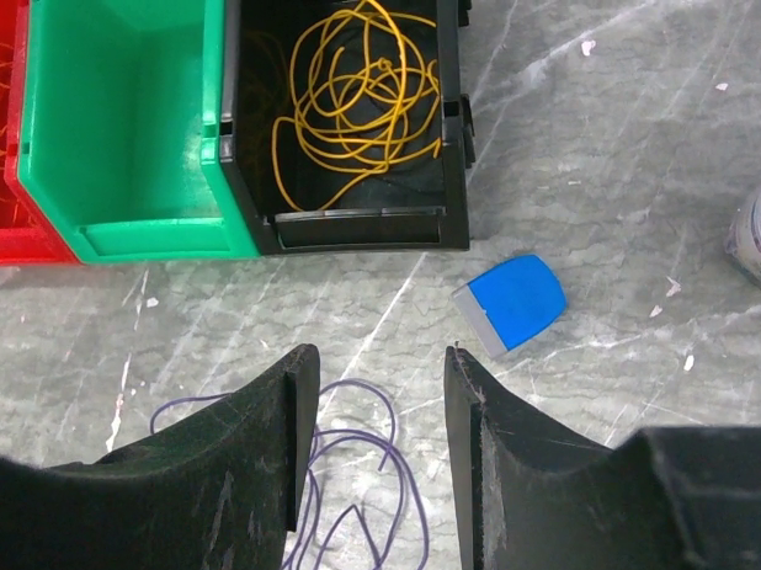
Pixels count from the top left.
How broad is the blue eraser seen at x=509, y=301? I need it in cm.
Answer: 5.1 cm
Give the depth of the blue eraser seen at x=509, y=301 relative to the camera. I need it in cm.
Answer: 28.5 cm
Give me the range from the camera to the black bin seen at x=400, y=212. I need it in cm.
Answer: 27.8 cm
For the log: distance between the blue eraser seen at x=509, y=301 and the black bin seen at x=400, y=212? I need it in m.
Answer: 0.074 m
